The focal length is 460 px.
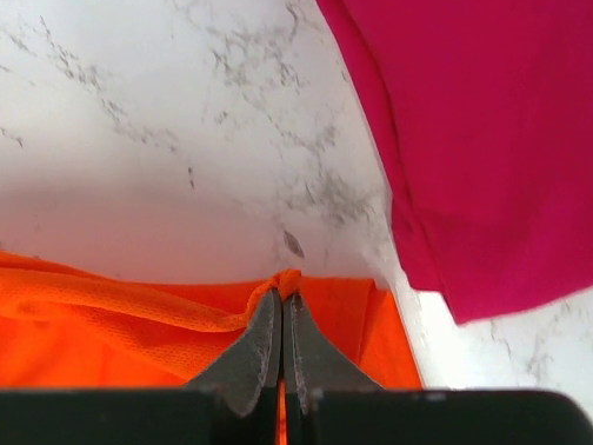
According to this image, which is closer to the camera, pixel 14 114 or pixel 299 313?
pixel 299 313

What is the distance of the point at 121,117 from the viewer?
209 mm

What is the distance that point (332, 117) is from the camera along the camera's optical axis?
0.198 metres

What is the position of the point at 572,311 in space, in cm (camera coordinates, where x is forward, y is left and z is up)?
(19.9, -12.0, -3.9)

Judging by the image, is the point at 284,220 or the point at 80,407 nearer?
the point at 80,407

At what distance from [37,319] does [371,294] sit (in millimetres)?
145

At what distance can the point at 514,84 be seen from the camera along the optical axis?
0.538 ft

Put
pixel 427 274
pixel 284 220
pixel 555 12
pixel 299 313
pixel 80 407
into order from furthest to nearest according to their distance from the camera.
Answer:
pixel 284 220
pixel 427 274
pixel 555 12
pixel 299 313
pixel 80 407

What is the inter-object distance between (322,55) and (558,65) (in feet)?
0.286

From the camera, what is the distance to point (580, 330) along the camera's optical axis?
0.200m

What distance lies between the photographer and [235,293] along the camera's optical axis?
0.659 ft

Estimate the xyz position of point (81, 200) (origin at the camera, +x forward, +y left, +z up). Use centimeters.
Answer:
(21.8, 10.2, 1.0)

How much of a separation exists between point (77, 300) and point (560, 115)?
19.2 cm

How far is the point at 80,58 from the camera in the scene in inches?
8.13

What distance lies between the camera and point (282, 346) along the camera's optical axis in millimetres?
100

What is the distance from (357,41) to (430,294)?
111 mm

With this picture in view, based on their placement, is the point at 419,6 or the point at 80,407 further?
the point at 419,6

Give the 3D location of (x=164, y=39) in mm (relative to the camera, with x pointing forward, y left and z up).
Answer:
(201, 57, 79)

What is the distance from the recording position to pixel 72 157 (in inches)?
8.45

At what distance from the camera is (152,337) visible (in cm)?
17.7

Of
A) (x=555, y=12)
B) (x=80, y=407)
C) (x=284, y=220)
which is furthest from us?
(x=284, y=220)

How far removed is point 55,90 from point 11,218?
0.067m

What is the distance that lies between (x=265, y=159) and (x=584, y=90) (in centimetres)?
12.1
